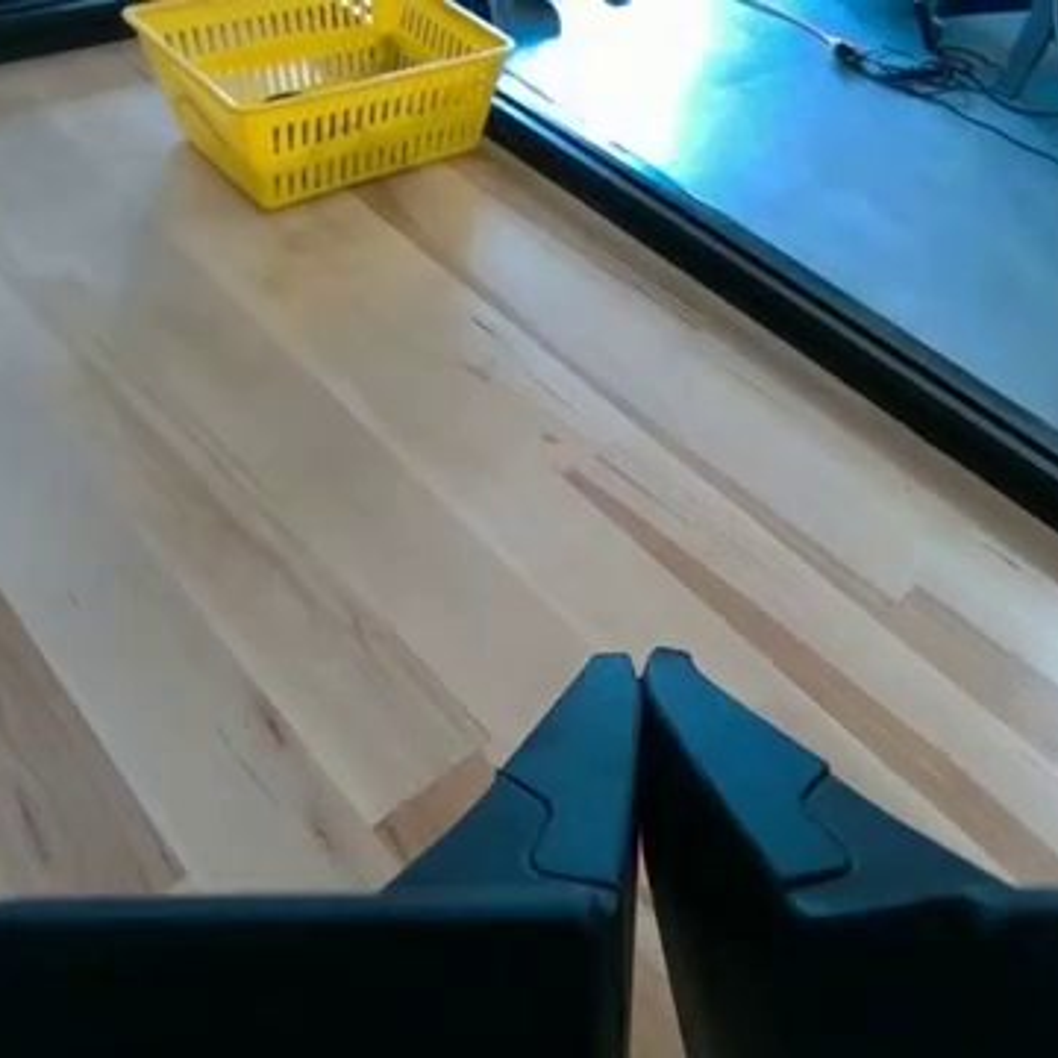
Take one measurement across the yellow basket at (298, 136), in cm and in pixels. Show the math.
Real size: about 15.2 cm
Edges: (171, 104), (489, 104)
Size in the image = 489 - 171 = 318 px
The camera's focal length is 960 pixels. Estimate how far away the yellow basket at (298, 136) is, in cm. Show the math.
Distance = focal length * real size / size in the image = 960 * 15.2 / 318 = 45.9 cm
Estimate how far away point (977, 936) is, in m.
0.037
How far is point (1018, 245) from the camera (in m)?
2.251
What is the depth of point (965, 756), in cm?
30.0
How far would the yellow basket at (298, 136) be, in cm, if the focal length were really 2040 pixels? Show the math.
Distance = focal length * real size / size in the image = 2040 * 15.2 / 318 = 97.5 cm
